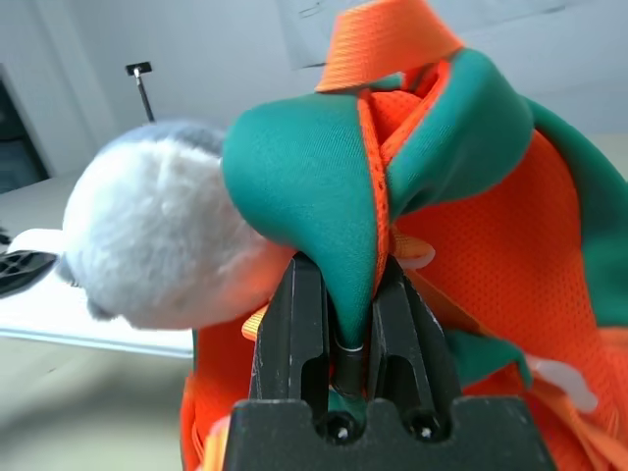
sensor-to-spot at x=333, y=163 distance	10 cm
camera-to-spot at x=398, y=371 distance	8 cm
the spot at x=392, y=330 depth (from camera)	8 cm
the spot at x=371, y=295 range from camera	9 cm
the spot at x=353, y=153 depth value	10 cm
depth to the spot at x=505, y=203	15 cm
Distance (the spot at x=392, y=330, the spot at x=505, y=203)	10 cm
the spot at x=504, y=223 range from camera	15 cm
